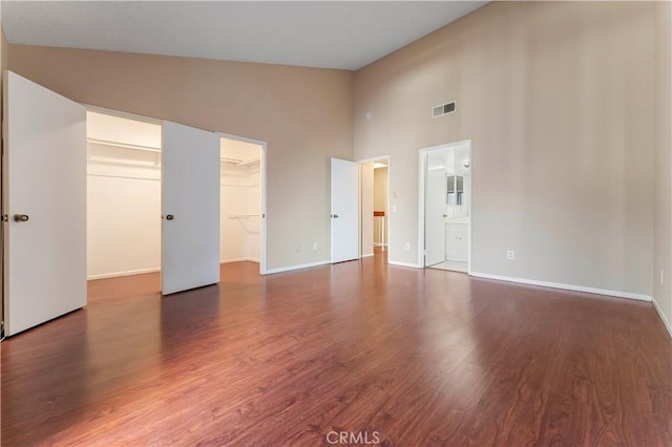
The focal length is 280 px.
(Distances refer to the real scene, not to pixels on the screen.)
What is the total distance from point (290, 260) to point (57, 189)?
2.97m

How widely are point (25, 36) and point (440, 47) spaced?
495cm

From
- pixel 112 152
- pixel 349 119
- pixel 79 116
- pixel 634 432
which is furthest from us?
pixel 349 119

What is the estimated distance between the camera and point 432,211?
198 inches

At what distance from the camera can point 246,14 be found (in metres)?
3.05

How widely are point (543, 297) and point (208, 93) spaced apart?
479 cm

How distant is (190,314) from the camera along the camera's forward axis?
2584mm

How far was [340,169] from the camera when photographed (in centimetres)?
547

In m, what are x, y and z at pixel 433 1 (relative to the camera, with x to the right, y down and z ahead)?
(1.31, -3.01, 3.78)

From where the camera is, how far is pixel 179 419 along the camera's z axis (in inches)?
48.5

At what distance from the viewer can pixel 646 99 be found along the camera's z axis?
289cm

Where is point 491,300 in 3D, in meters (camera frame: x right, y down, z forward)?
(1.66, 0.82, 2.96)

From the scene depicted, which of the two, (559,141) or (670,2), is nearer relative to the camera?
(670,2)

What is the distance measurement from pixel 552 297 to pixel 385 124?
3753 mm

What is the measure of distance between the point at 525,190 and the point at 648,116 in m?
1.27

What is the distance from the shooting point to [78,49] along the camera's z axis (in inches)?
108

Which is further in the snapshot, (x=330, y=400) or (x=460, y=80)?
(x=460, y=80)

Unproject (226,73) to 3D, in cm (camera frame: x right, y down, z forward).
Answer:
(-154, -210, 392)

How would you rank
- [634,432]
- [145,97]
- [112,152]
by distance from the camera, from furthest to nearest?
[112,152]
[145,97]
[634,432]

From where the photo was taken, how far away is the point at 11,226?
207 centimetres

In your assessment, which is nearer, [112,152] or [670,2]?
[670,2]

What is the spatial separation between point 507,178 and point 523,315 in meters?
2.04

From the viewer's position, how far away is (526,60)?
3.65 metres
